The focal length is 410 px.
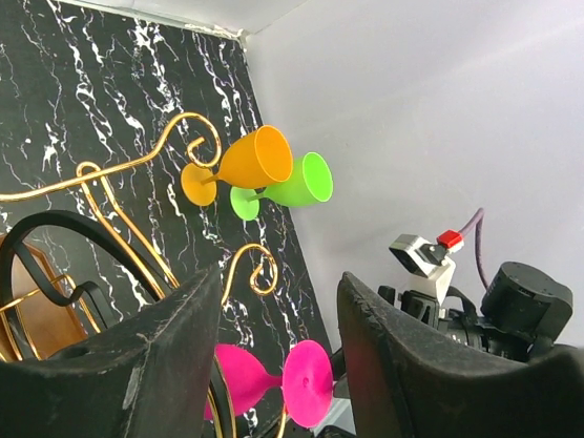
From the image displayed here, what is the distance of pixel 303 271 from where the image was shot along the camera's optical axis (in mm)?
866

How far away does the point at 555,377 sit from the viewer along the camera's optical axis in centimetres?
3.5

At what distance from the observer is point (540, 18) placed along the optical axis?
615 mm

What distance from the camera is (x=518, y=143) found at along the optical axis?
2.130 ft

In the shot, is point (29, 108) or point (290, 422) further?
point (290, 422)

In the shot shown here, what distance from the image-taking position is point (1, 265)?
35.8 centimetres

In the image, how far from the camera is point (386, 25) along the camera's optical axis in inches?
29.28

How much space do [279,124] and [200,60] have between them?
0.712 ft

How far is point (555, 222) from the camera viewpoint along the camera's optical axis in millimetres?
638

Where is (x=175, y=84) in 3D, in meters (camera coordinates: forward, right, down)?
(0.693, -0.196, -0.227)

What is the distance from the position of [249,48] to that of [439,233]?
559mm

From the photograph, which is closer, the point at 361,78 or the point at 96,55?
the point at 96,55

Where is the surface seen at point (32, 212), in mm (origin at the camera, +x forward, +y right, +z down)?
(467, -302, -7)

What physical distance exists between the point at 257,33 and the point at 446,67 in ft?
1.39

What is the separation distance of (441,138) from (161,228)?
48.8cm

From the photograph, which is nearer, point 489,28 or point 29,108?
point 29,108

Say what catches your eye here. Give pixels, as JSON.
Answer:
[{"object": "orange glass", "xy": [249, 164]}, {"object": "green glass", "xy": [292, 186]}]

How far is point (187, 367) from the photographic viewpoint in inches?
3.86
